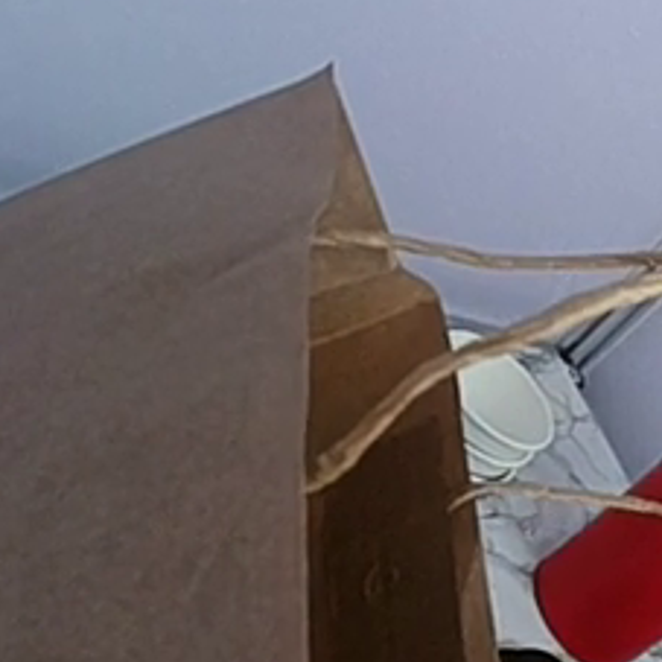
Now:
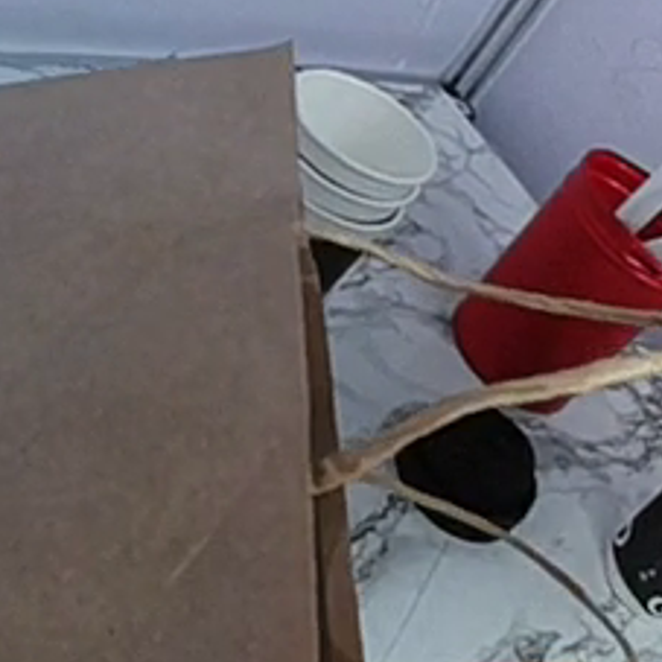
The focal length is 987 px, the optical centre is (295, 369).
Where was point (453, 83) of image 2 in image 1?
[568, 350]
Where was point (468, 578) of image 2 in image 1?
out of view
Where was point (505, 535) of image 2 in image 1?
out of view
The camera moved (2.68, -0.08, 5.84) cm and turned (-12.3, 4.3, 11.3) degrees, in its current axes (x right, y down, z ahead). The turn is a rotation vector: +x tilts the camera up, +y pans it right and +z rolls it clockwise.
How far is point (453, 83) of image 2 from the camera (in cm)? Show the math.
Same point in image 1: (568, 350)
Lens distortion: too large to triangulate
Depth ~ 97.3 cm
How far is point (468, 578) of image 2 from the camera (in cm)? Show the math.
Same point in image 1: out of view, so can't triangulate
Depth ~ 54.0 cm
